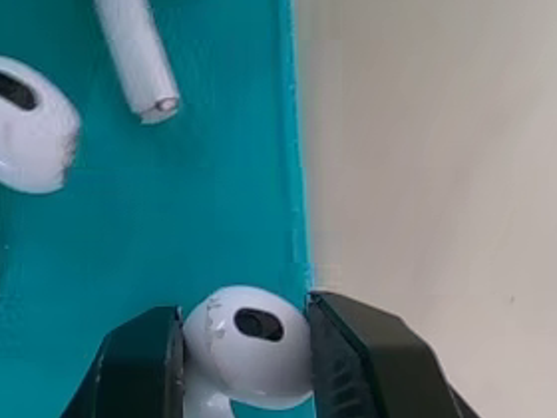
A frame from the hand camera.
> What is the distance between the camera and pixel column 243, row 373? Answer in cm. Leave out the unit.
9.4
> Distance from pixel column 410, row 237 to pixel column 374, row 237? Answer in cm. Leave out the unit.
0.7
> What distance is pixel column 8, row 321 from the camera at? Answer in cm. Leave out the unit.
12.1
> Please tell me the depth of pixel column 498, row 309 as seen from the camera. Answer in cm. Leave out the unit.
14.9
